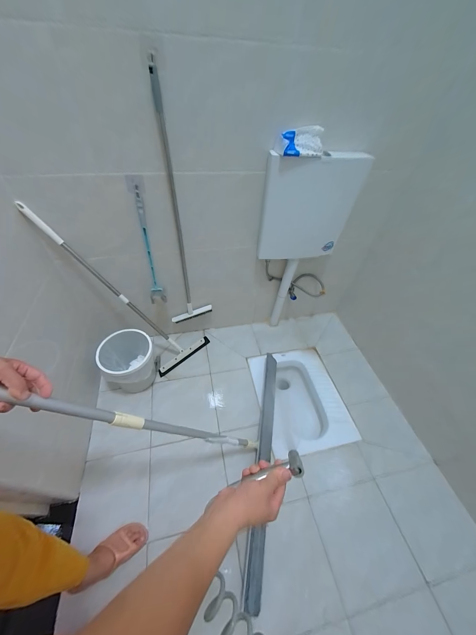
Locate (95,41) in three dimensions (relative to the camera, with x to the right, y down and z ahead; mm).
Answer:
(-327, -633, 526)

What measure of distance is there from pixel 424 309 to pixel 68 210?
1.470m

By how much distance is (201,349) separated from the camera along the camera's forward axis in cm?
130.3

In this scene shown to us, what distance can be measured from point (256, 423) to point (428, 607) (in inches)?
28.59

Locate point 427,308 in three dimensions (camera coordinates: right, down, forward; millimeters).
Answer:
(831, -40, 1008)

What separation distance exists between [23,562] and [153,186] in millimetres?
998

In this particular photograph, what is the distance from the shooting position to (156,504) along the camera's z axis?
2.784 feet

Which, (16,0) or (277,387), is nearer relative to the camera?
(16,0)

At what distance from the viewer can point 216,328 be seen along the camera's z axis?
1378 mm

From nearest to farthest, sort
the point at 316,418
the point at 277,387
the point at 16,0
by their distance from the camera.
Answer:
the point at 16,0, the point at 316,418, the point at 277,387

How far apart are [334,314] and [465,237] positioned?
0.634 metres

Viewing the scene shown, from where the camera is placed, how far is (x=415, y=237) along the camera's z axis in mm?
888

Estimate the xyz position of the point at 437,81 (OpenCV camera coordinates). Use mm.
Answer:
(555, -654, 637)

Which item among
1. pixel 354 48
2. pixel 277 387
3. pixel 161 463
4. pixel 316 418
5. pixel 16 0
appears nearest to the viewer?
pixel 16 0

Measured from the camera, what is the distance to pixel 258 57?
0.636 metres

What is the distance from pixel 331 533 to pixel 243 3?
150.2 centimetres

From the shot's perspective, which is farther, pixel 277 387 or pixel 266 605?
pixel 277 387

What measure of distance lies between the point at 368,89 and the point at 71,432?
1531 mm

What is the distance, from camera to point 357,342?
50.38 inches

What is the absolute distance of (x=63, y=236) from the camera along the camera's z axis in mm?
851

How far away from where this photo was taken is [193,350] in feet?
4.155

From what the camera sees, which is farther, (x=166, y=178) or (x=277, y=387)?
(x=277, y=387)

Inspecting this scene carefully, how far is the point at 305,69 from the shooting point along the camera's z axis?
697 mm
